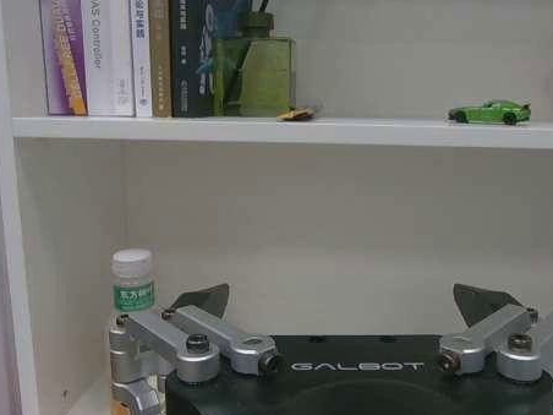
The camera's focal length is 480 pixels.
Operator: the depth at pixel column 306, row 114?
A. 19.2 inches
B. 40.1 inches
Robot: A
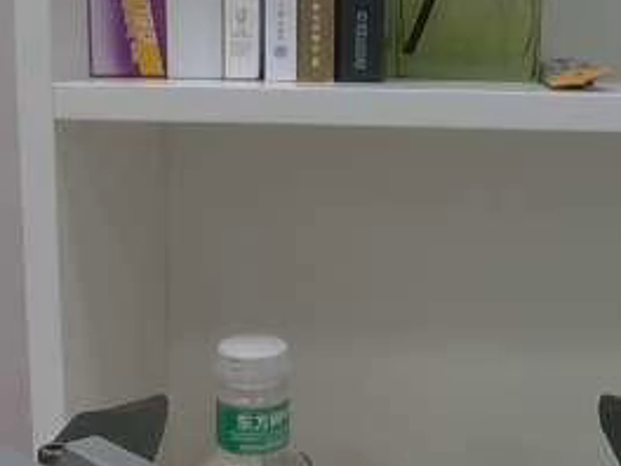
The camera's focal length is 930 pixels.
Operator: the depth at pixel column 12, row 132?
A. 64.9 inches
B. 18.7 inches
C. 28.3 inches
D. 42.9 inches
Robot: C
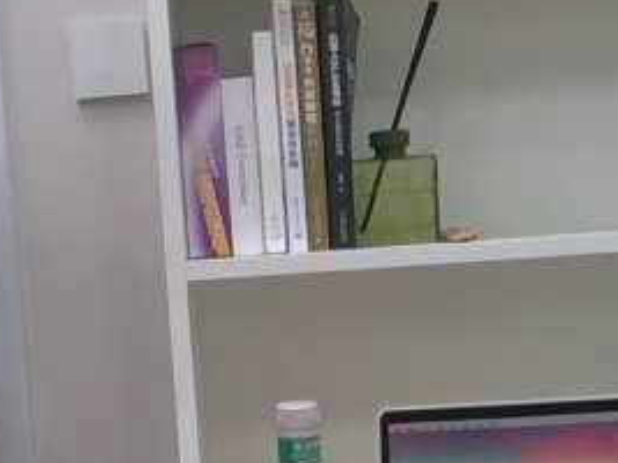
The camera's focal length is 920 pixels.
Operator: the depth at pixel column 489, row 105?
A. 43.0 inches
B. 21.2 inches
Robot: A
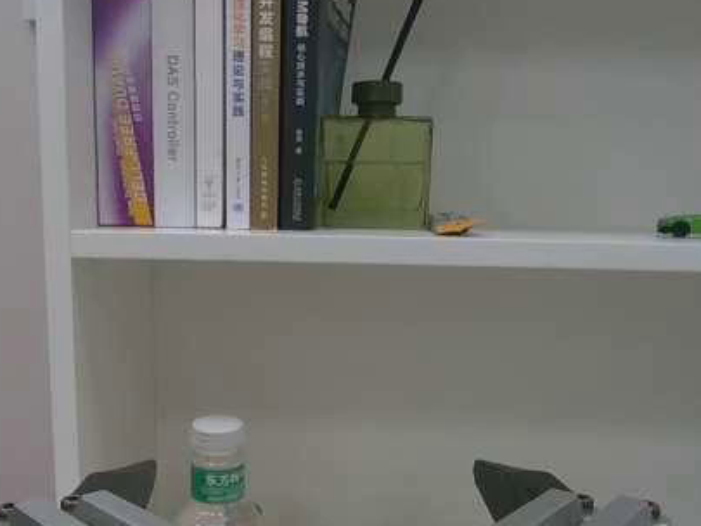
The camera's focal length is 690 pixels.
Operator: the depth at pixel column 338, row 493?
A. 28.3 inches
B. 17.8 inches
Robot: A
